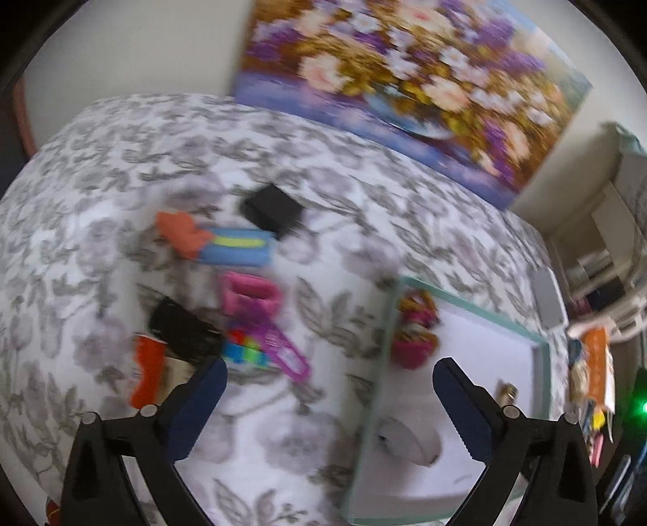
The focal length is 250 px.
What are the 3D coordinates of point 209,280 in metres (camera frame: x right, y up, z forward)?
(-0.108, 0.004, 0.210)

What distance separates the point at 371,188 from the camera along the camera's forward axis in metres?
0.303

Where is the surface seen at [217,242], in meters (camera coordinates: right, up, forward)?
(-0.100, 0.039, 0.208)

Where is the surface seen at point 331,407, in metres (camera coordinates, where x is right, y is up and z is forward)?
(0.003, -0.103, 0.192)

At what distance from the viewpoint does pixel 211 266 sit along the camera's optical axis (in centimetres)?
21.6

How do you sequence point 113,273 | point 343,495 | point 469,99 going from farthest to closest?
point 469,99 > point 113,273 > point 343,495

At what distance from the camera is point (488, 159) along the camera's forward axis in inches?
13.64

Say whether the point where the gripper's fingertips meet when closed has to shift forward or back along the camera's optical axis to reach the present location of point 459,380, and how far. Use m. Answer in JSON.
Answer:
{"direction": "back", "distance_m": 0.045}

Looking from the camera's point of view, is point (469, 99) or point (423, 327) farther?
point (469, 99)

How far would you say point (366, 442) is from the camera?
17.8 centimetres

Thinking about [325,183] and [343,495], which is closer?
[343,495]

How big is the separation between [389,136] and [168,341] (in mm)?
434

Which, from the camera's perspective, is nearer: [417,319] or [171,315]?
[171,315]

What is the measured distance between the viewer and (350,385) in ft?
0.670

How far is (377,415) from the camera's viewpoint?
0.643 ft

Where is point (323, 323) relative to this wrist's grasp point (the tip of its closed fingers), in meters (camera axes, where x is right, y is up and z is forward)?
(-0.004, 0.000, 0.092)

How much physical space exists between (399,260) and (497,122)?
0.331m

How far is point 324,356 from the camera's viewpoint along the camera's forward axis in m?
0.210

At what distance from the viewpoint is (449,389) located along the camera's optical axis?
3.56 inches

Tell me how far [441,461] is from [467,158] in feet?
1.533

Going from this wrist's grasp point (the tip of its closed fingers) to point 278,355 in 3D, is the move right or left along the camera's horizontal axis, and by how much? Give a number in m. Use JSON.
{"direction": "left", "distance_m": 0.035}

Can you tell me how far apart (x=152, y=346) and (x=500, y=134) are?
55.0 centimetres

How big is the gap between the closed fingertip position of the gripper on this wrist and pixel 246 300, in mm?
68

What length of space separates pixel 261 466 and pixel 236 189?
0.283m

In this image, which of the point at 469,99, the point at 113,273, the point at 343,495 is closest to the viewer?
the point at 343,495

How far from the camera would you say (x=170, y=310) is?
6.52 inches

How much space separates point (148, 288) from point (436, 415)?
30.4cm
